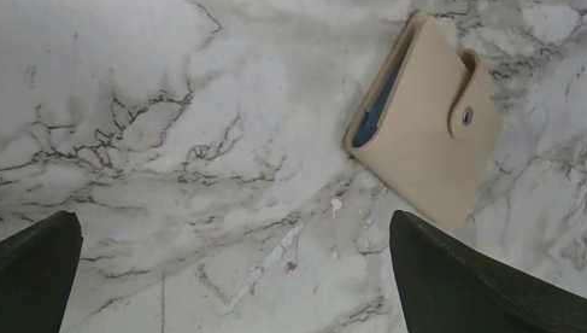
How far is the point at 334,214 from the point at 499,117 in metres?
0.12

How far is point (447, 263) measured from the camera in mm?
109

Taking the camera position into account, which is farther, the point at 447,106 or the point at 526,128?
the point at 526,128

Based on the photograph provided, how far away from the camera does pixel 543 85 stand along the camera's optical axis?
1.195 ft

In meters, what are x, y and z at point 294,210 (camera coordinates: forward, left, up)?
(0.240, 0.000, -0.020)

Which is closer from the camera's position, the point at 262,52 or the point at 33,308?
the point at 33,308

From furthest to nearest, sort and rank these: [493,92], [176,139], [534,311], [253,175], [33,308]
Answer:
[493,92]
[253,175]
[176,139]
[33,308]
[534,311]

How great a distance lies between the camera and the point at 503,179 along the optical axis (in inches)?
14.22

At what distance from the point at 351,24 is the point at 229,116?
2.88 inches

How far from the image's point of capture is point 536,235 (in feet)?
1.37

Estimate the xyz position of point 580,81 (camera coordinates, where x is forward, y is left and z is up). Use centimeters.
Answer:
(40.0, -21.3, 6.4)

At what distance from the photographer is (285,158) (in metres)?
0.23

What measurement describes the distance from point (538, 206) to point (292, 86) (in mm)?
271

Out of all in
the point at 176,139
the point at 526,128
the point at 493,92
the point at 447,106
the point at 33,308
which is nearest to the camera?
the point at 33,308

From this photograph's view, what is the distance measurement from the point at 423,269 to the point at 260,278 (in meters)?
0.13

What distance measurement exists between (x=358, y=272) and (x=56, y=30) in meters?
0.19

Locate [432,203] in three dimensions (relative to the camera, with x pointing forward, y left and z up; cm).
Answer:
(28.5, -7.3, -1.9)

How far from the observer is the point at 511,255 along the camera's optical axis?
1.311 feet

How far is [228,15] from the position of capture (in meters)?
0.19

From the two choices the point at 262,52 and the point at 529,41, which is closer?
the point at 262,52

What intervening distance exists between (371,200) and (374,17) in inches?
3.63

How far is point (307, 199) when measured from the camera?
244 millimetres

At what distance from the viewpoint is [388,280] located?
11.95 inches
